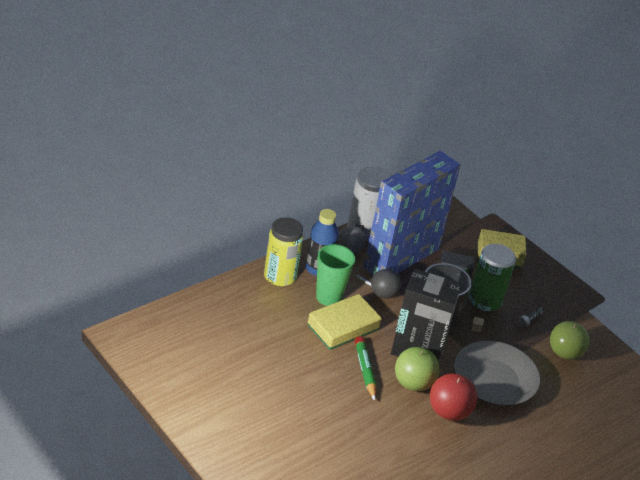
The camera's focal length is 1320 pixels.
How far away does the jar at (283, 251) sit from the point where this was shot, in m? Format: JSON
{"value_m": 2.45}
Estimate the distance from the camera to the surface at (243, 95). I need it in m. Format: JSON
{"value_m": 4.17}
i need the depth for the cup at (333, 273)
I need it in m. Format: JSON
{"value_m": 2.42}
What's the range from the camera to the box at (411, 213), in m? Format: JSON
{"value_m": 2.48}
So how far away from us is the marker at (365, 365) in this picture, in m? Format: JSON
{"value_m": 2.36}
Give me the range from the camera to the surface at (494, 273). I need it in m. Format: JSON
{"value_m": 2.46}
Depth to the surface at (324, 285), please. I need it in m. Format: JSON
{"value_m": 2.45}
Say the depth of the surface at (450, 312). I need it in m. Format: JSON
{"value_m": 2.30}
